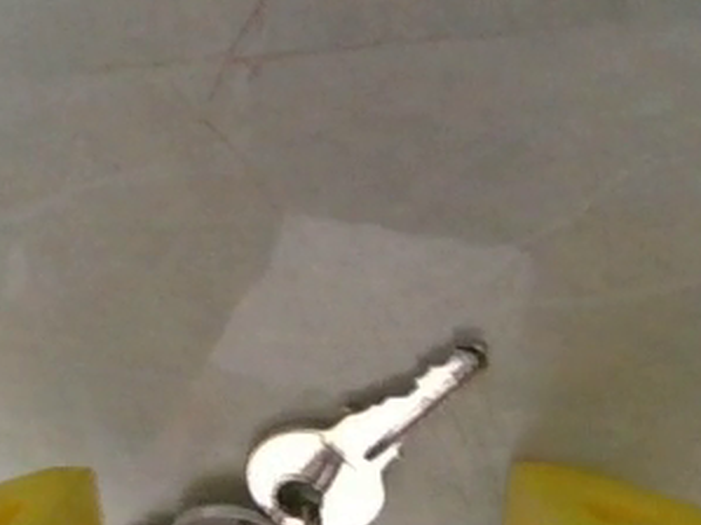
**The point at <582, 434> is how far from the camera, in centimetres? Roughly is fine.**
9 cm

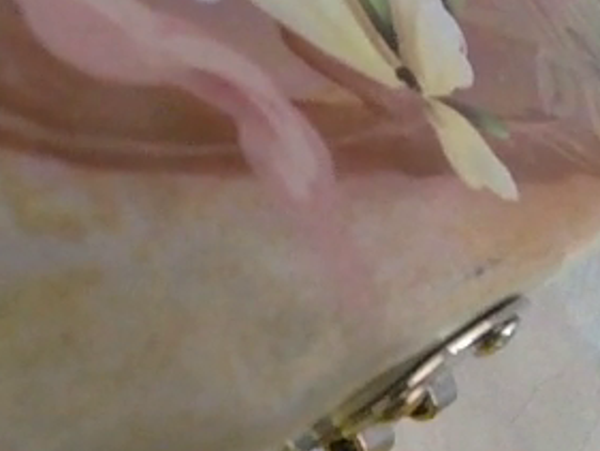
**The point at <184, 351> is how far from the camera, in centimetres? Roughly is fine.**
6 cm

